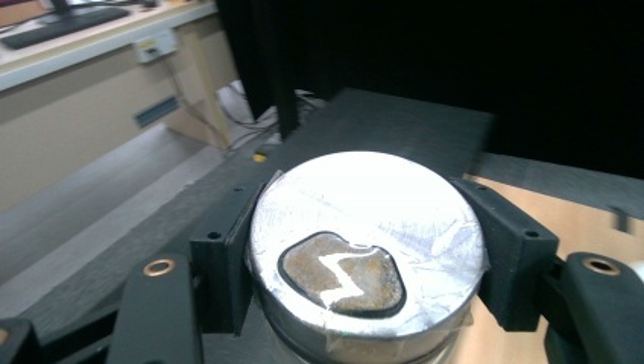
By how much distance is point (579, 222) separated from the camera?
1.926ft

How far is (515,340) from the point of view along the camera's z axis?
0.454 m

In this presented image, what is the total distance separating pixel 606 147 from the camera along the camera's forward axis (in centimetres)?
102.3

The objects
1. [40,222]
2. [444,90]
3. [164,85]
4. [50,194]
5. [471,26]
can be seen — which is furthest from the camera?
[50,194]

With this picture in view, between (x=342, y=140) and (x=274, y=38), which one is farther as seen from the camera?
(x=274, y=38)

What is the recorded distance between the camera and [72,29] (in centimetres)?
133.7

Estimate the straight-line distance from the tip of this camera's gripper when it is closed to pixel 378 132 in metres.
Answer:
0.338

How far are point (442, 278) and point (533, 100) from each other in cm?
126.4

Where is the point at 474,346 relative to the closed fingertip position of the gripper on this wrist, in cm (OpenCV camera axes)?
(20.2, 22.1, 34.2)

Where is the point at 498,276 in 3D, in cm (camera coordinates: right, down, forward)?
(4.2, 2.3, 7.8)

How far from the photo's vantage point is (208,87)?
71.59 inches

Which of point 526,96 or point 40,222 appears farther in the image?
point 40,222

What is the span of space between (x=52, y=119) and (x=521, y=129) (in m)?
1.775

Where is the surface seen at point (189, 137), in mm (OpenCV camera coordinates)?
(-917, -311, 2263)

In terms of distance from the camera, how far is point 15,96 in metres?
1.175

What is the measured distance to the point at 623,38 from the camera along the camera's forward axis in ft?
2.896

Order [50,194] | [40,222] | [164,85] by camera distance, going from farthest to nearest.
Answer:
[50,194] → [40,222] → [164,85]

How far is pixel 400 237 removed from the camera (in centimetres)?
8.0

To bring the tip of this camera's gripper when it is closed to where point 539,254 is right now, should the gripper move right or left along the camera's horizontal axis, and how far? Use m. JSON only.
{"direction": "right", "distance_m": 0.038}

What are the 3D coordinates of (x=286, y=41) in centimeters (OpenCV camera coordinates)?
(-16.5, -64.4, 150.3)

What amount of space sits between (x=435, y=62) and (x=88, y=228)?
1841 millimetres

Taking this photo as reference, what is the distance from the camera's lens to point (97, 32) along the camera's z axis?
1330 millimetres

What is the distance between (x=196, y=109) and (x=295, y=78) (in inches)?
23.99

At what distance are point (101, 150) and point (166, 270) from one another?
5.624ft

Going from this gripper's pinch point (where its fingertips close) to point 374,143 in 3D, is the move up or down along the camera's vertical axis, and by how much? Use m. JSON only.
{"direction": "up", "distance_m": 0.057}

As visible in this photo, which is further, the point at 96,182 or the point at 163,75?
the point at 96,182

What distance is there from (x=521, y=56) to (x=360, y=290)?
124.7 centimetres
